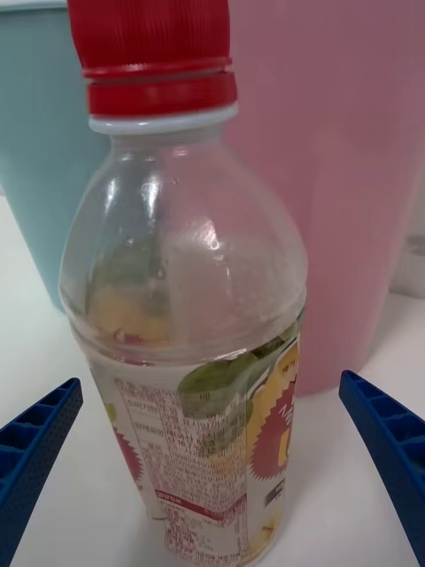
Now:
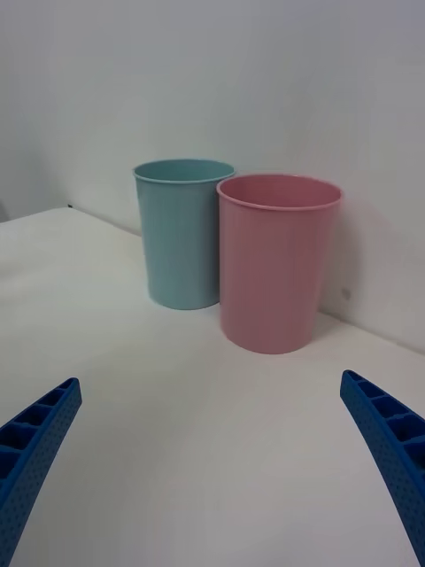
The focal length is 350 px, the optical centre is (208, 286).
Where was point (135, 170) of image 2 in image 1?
out of view
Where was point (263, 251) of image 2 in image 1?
[280, 140]
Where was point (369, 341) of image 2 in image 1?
out of view
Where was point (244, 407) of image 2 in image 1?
out of view
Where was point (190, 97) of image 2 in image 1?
out of view
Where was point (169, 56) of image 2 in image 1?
out of view
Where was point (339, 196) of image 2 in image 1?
out of view
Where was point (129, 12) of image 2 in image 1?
out of view
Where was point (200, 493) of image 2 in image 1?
out of view
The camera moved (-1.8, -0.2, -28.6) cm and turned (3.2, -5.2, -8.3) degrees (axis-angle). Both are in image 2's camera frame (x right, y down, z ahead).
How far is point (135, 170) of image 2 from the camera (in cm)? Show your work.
Match in image 1: out of view, so can't triangulate
Depth by eye ≈ 55.0 cm
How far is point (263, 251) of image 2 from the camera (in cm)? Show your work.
Match in image 1: (280, 140)
Lens distortion: small
Without the rotation = (280, 140) rotated by (-3.2, 5.2, 8.3) degrees = (331, 173)
Shift in y = 173 - 251 = -78 px
Pixels from centre = 173 - 286 = -113 px
Depth = (focal length × move down - pixels from centre × move ahead) / shift = (350 × (-0.2) - (-113) × (-28.6)) / (-78) = (-70 - 3231.8) / (-78) = -3301.8 / (-78) = 42.3 cm
